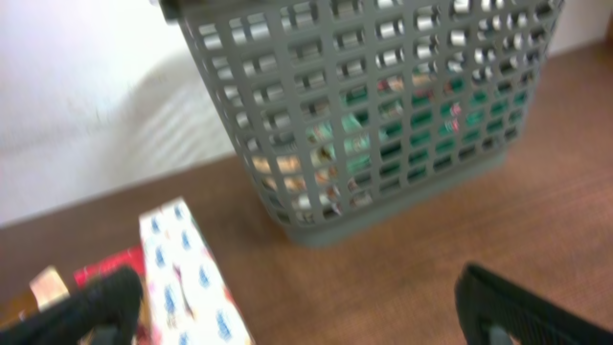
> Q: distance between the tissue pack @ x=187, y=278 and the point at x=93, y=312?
0.194 m
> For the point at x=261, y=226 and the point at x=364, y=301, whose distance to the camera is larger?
the point at x=261, y=226
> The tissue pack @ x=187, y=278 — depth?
0.253 m
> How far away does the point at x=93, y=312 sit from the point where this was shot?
0.072 m
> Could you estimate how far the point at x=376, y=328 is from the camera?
0.259 m
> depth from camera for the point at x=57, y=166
0.537 m
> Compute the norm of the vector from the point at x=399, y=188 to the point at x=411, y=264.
0.084 m
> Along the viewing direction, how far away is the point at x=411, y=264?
0.307 m
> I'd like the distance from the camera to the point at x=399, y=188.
0.346 m
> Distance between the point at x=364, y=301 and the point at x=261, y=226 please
0.173 m
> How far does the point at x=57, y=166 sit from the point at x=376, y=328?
0.584 m
